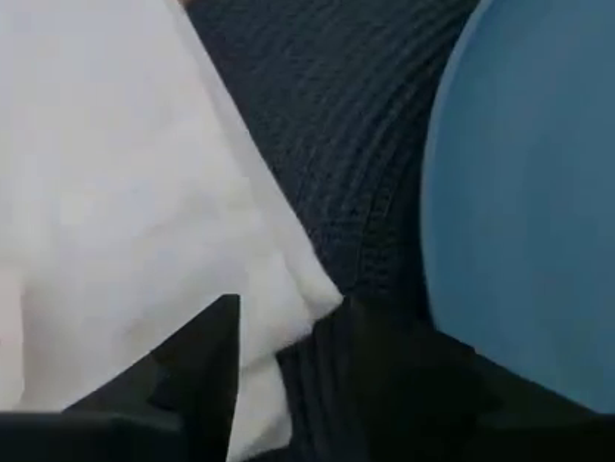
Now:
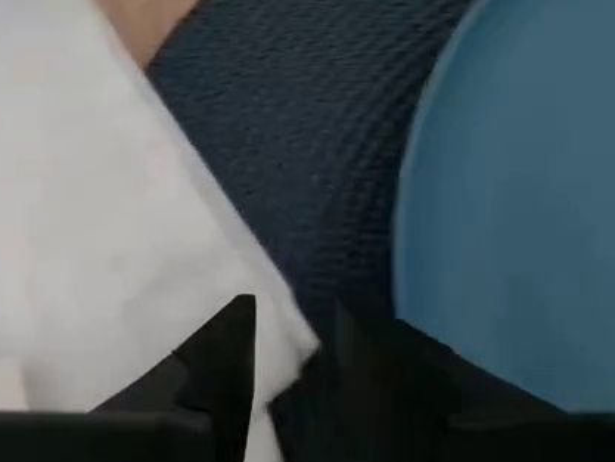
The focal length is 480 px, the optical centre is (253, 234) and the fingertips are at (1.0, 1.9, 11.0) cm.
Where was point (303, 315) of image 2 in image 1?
[321, 265]
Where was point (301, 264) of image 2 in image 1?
[323, 215]
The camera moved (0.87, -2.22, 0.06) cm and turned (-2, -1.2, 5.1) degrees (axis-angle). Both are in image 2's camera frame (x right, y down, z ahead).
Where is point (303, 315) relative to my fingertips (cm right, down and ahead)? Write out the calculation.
In image 1: (321, 265)
Lens distortion: small
With the camera's turn undone = (321, 265) rotated by (2, 1.2, -5.1) degrees = (333, 242)
Parallax in y = 242 − 315 = -73 px
Pixels from centre = 242 − 234 = 8 px
Depth = (focal length × move down − pixels from centre × move ahead) ÷ parallax = (480 × (-2.22) − 8 × 0.06) ÷ (-73) = (-1065.6 − 0.48) ÷ (-73) = -1066.08 ÷ (-73) = 14.6 cm
Right of the camera = (x − centre x) × depth ÷ focal length = (303 − 253) × 14.6 ÷ 480 = 1.5 cm
Down from the camera = (y − centre y) × depth ÷ focal length = (315 − 234) × 14.6 ÷ 480 = 2.5 cm
Offset = (right, down, depth) − fingertips = (1.5, 2.5, 14.6) − (1.0, 1.9, 11.0) = (0.5, 0.6, 3.6) cm
Between the fingers? no
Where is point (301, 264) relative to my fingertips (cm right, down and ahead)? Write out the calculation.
In image 1: (323, 215)
Lens distortion: small
With the camera's turn undone = (323, 215) rotated by (2, 1.2, -5.1) degrees = (331, 191)
Parallax in y = 191 − 264 = -73 px
Pixels from centre = 191 − 234 = -43 px
Depth = (focal length × move down − pixels from centre × move ahead) ÷ parallax = (480 × (-2.22) − (-43) × 0.06) ÷ (-73) = (-1065.6 − (-2.58)) ÷ (-73) = -1063.02 ÷ (-73) = 14.6 cm
Right of the camera = (x − centre x) × depth ÷ focal length = (301 − 253) × 14.6 ÷ 480 = 1.5 cm
Down from the camera = (y − centre y) × depth ÷ focal length = (264 − 234) × 14.6 ÷ 480 = 0.9 cm
Offset = (right, down, depth) − fingertips = (1.5, 0.9, 14.6) − (1.0, 1.9, 11.0) = (0.5, -1.0, 3.6) cm
Between the fingers? no
